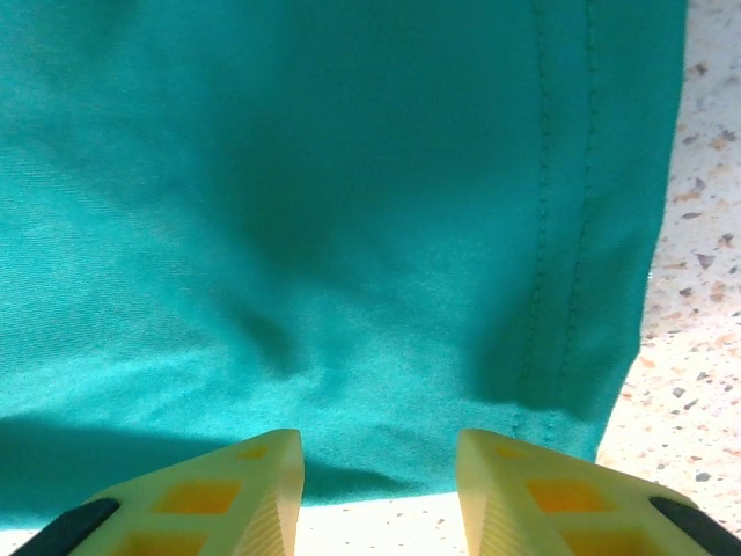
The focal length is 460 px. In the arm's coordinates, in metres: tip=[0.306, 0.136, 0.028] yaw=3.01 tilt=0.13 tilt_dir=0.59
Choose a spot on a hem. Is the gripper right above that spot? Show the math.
Hem: at (383, 446)
Where the gripper would land: (384, 398)
Offset right in the picture ≈ -0.001 m
Offset up in the picture ≈ -0.018 m
Picture right, in the arm's axes = (cos(yaw), sin(yaw)) = (cos(3.01), sin(3.01)) = (-0.991, 0.131)
Picture up, in the arm's axes = (-sin(yaw), cos(yaw)) = (-0.131, -0.991)
Move = offset right · picture right + offset up · picture up = -0.001 · (-0.991, 0.131) + (-0.018) · (-0.131, -0.991) = (0.003, 0.018) m
New position = tip + move = (0.306, 0.136) + (0.003, 0.018) = (0.309, 0.154) m
Length of the move = √(0.003² + 0.018²) = 0.018 m
Lined up (within 0.02 m)? 0.018 < 0.02, so yes
